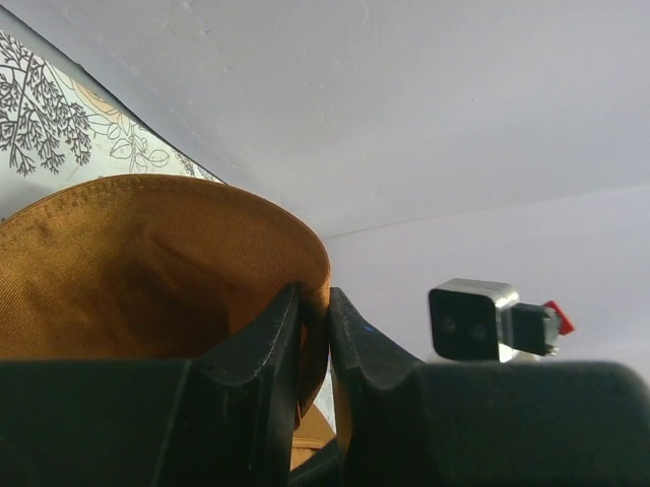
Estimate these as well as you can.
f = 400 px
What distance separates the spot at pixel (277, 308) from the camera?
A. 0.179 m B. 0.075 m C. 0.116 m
C
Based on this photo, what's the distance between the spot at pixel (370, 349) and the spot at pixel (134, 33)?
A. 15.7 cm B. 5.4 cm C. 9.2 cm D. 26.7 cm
A
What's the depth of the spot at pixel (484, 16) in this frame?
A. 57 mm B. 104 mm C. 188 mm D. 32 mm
C
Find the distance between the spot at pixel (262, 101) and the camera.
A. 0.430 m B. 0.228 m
B
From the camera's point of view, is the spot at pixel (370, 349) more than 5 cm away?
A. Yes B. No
A
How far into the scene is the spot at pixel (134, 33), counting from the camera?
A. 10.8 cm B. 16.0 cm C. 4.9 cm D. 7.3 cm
B
